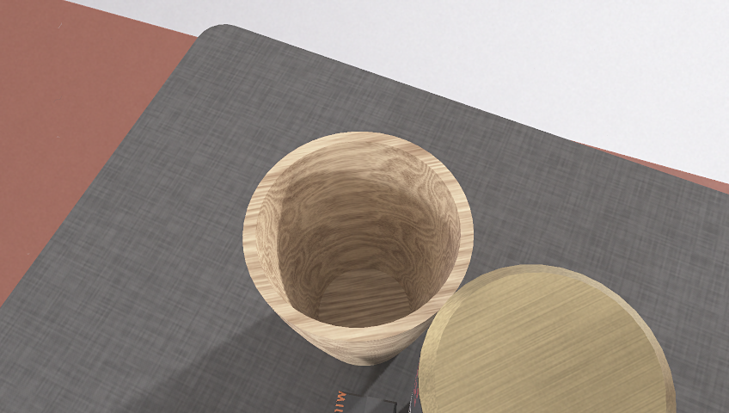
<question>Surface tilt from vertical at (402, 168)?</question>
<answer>5°</answer>
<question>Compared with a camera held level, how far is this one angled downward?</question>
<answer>63°</answer>
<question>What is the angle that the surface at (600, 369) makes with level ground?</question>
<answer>0°</answer>
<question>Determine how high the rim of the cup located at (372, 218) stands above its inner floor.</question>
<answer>0.09m</answer>
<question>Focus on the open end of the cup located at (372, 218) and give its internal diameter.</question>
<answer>0.07m</answer>
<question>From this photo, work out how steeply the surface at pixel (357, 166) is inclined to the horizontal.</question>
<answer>83°</answer>
